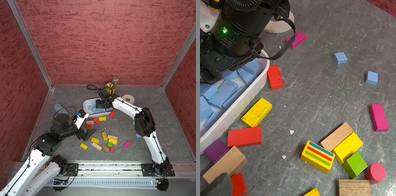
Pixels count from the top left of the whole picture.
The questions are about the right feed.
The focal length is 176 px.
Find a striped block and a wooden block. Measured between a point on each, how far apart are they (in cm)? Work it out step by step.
Striped block: at (317, 156), depth ≈ 32.1 cm
Wooden block: at (225, 164), depth ≈ 29.1 cm
Offset across the image ≈ 15.1 cm
Depth offset = 32.1 - 29.1 = 3.0 cm
Distance = sqrt(offset across the image^2 + depth offset^2) = sqrt(15.1^2 + 3.0^2) = 15.4 cm
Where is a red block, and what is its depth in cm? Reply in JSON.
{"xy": [238, 186], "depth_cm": 27.7}
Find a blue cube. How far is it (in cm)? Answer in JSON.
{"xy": [340, 58], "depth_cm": 49.7}
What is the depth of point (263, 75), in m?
0.362
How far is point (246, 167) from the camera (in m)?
0.320
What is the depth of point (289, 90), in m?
0.425
